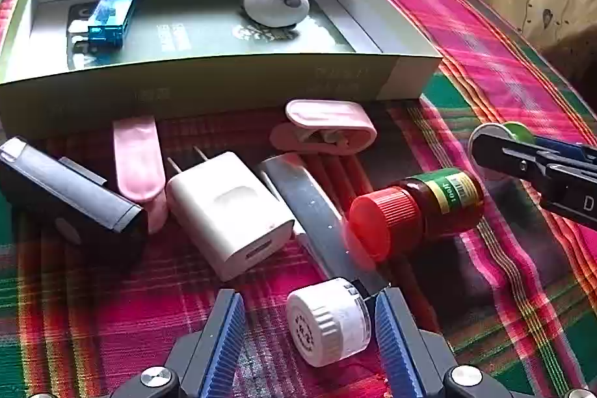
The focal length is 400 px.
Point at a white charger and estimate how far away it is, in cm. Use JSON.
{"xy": [229, 212], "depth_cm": 13.8}
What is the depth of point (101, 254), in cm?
12.4
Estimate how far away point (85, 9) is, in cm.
21.7
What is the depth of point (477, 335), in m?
0.155
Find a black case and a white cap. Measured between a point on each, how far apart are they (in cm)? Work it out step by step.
Black case: at (66, 202), depth ≈ 11.5 cm
White cap: at (330, 324), depth ≈ 11.8 cm
Gap in the image plane ≈ 9.3 cm
Depth gap = 11.8 − 11.5 = 0.3 cm
Total distance = √(gap in the image plane² + depth gap²) = √(9.3² + 0.3²) = 9.3 cm
